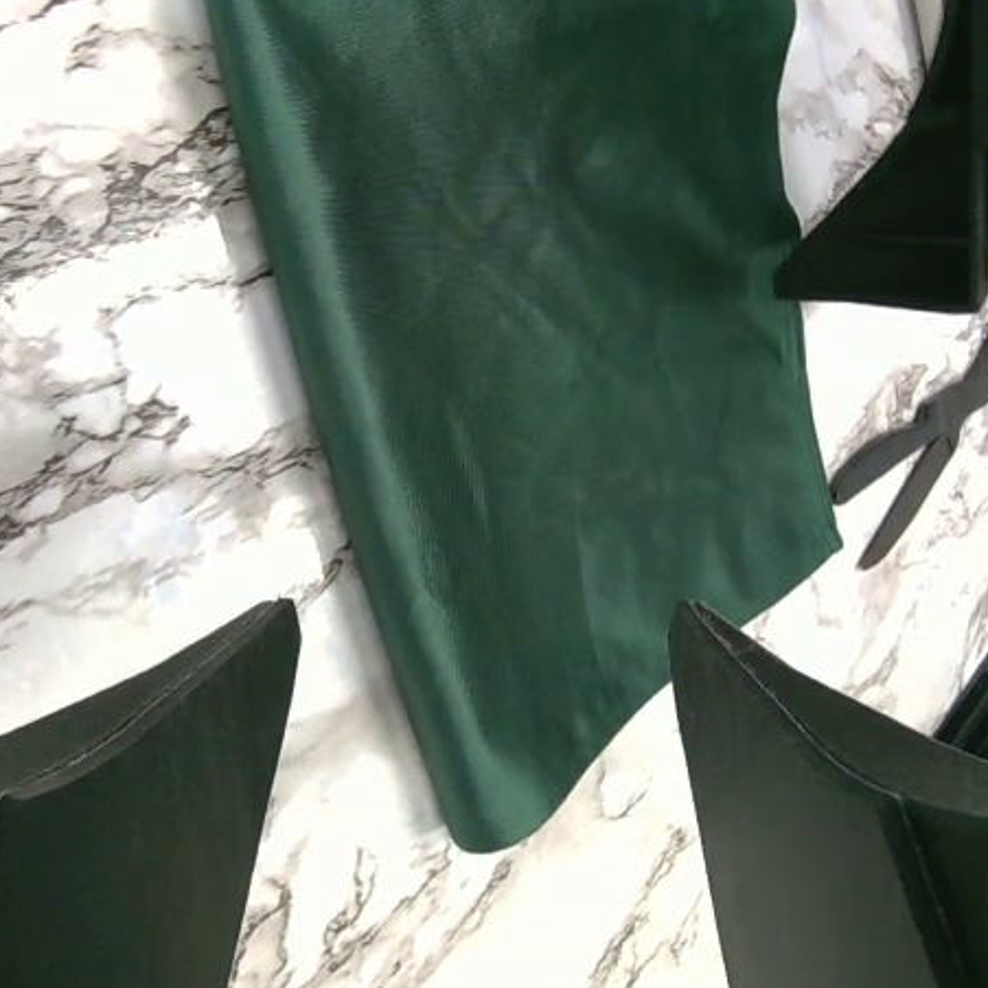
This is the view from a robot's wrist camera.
**If the wrist turned the camera away from the marble, would it be turning left or right?
[A] left
[B] right**
B

**If something struck the marble on its left as seen in the photo, would the marble move toward the edge or the middle of the frame?
[A] the middle
[B] the edge**
A

